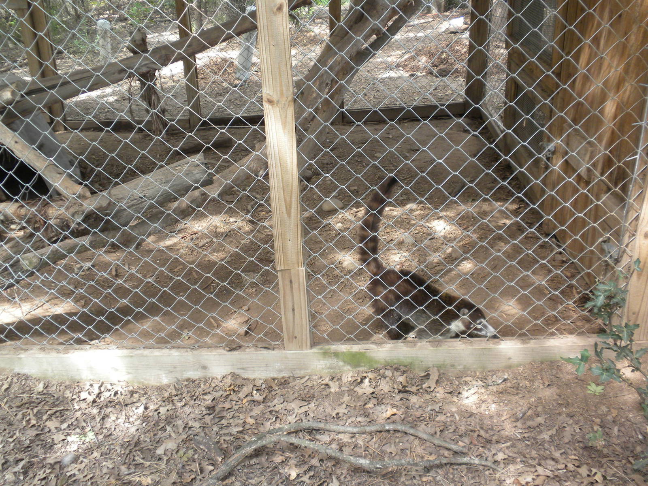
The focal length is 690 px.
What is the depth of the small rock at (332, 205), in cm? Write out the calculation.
Edges: (321, 207), (343, 203)
True size ~ 12.1 cm
Size in the image = sqrt((343 - 321)**2 + (207 - 203)**2) = 22 px
Distance from the camera = focal length * true size / size in the image = 690 * 12.1 / 22 = 379.5 cm
